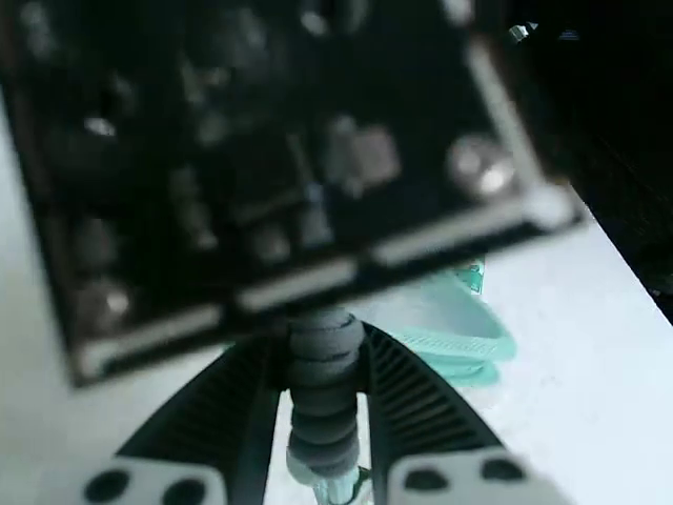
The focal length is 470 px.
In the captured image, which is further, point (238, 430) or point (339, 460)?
point (339, 460)

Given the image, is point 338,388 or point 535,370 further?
point 535,370

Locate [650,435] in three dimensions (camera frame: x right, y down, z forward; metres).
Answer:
(0.275, 0.165, 0.429)

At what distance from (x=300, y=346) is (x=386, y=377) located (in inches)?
0.86

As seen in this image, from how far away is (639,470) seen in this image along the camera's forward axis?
0.407m

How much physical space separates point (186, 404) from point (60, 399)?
0.198 m

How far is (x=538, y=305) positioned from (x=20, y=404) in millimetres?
382

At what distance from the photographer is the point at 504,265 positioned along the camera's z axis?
421 millimetres

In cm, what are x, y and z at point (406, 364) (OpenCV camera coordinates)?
(1.4, 2.6, 11.0)

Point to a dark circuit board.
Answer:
(264, 158)

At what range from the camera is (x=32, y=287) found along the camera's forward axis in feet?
0.844

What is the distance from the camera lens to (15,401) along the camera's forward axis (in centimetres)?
23.2

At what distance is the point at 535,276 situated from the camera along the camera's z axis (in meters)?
0.434

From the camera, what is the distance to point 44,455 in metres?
0.231

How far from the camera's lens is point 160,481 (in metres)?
0.071

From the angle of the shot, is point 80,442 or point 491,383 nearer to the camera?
point 80,442

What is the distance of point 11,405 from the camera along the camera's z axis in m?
0.230

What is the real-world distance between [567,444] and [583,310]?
4.98 inches
